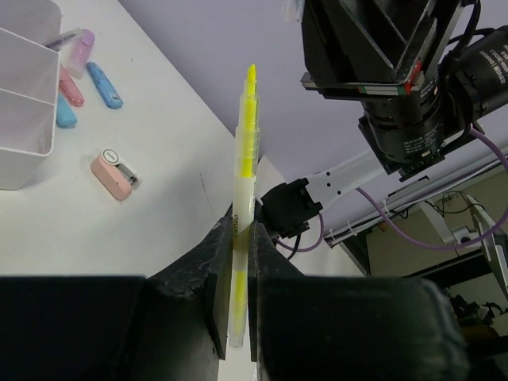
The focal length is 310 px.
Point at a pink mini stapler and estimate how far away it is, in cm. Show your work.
Position in the image: (113, 172)
Edges: (97, 157), (132, 191)
Apparent span = sqrt((132 - 97)^2 + (191 - 157)^2) = 49 px
Actual span: about 6.0 cm
Depth = focal length * actual span / apparent span = 310 * 6.0 / 49 = 38.0 cm
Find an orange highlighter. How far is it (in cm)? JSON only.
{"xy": [67, 86], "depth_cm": 43.2}
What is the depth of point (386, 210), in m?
0.795
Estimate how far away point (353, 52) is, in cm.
16.3
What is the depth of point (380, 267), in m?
3.644
